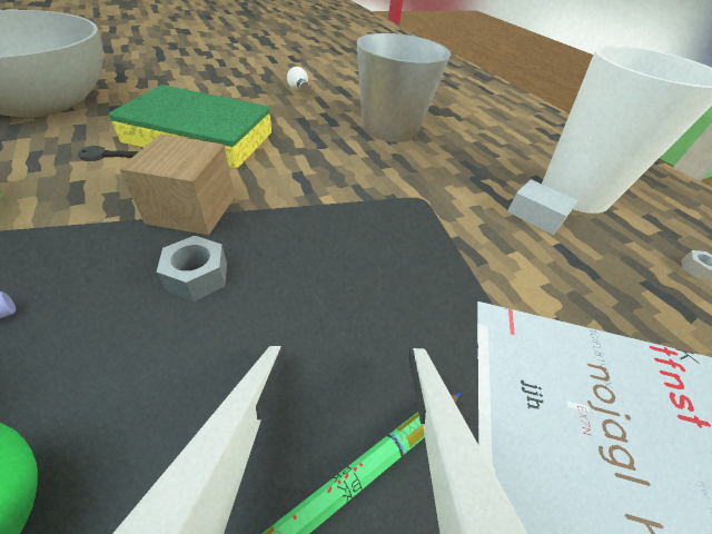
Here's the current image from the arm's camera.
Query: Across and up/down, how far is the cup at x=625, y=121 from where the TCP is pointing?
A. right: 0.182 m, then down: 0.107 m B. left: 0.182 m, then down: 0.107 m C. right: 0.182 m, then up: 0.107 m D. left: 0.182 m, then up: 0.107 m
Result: C
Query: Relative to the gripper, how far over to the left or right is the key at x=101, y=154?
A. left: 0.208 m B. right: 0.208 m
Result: A
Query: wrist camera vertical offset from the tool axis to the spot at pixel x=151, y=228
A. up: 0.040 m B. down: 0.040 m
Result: A
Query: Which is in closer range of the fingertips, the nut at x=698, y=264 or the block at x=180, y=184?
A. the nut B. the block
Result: B
